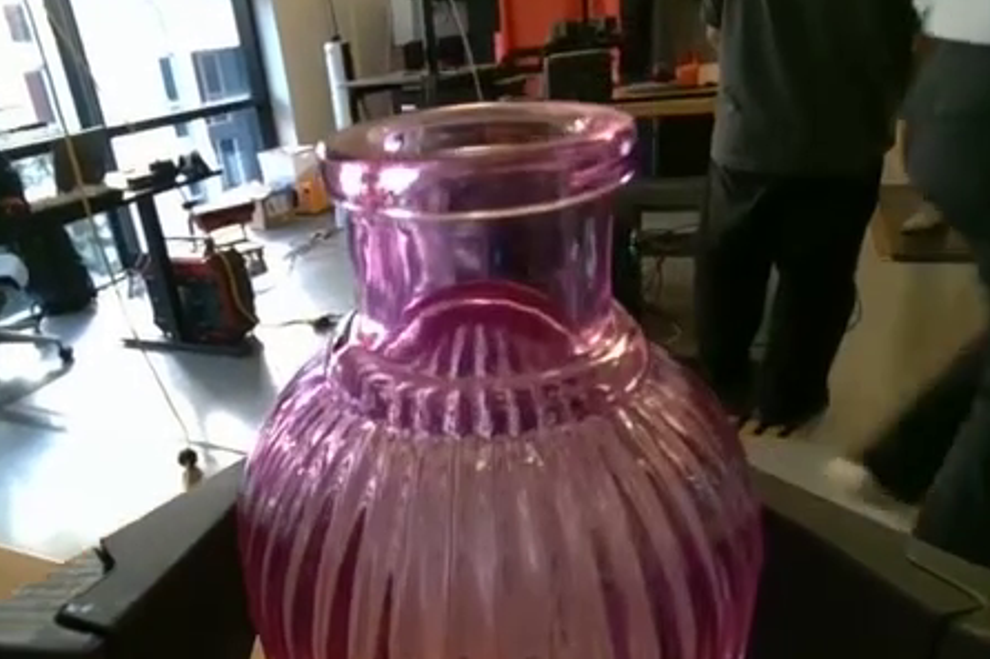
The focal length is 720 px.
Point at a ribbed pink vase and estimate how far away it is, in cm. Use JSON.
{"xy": [502, 538], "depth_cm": 7.3}
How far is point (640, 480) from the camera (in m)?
0.07
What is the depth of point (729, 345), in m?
2.11
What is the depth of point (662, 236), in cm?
271.2
